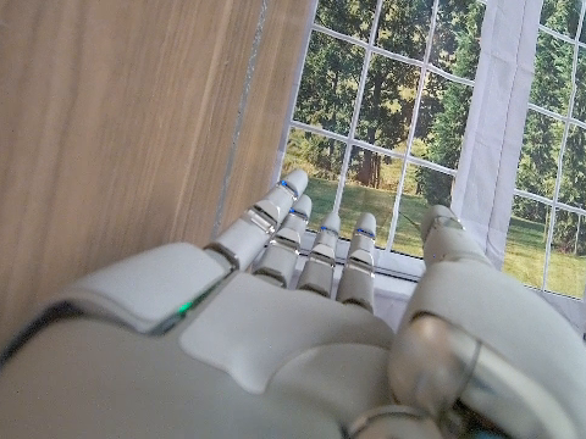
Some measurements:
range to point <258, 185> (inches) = 17.9
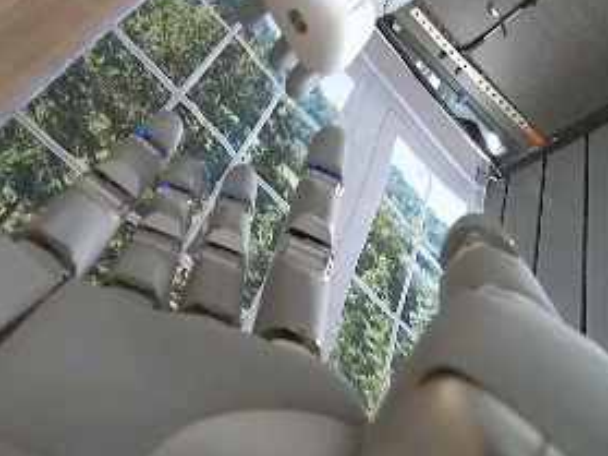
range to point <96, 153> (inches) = 23.5
